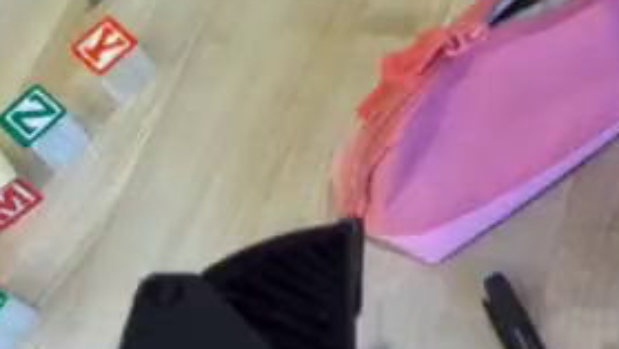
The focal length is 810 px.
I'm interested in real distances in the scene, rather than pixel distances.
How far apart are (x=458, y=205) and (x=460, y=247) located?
0.03m

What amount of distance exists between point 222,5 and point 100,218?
5.80 inches

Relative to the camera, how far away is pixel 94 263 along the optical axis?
0.43 m

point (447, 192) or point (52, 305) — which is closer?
point (447, 192)

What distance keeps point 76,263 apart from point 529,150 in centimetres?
24.2

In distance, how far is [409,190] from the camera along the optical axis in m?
0.37

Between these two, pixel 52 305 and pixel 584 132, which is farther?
pixel 52 305

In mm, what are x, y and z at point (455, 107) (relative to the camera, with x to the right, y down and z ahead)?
(64, -29, 348)

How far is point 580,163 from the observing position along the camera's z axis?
1.325 feet

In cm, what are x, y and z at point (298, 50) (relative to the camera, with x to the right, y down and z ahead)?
(-0.6, -7.2, 46.9)

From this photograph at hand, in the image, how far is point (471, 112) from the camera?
35.1 cm

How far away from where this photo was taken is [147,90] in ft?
1.56

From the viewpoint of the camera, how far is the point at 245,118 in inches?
17.93

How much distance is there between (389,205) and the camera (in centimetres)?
37.2

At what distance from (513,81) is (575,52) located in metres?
0.03

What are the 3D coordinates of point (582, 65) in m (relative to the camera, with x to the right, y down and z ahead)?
(0.122, -0.049, 0.355)

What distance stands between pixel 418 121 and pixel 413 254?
3.15 inches

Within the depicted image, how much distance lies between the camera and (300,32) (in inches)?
18.67

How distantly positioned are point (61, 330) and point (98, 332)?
0.02 m

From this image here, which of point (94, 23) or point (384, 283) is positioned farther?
point (94, 23)

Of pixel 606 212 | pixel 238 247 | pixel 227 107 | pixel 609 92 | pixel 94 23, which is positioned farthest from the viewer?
pixel 94 23

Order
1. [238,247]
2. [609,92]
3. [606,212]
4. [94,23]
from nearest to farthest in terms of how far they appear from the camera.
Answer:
[609,92], [606,212], [238,247], [94,23]

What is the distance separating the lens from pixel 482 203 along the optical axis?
0.38 m
